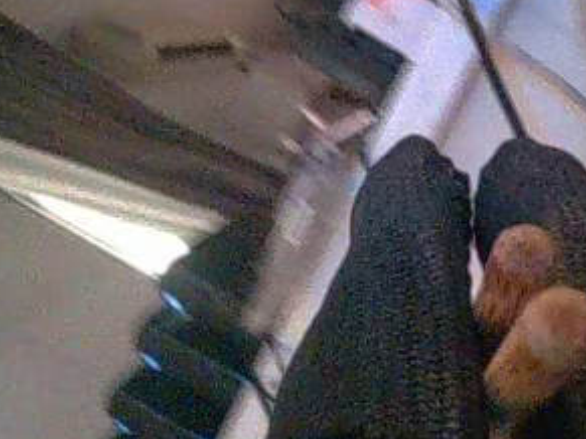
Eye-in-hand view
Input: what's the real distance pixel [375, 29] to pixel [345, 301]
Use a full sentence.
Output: Between pixel [375, 29] and pixel [345, 301], the distance is 50.8 cm.
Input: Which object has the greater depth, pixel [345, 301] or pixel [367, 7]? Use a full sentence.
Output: Of pixel [345, 301] and pixel [367, 7], the more distant from the viewpoint is pixel [367, 7].
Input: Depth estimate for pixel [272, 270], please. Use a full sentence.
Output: Along the camera's viewing axis, pixel [272, 270] is 52.2 cm out.
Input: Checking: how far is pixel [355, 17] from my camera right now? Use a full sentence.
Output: In this image, the depth of pixel [355, 17] is roughly 55.8 cm.
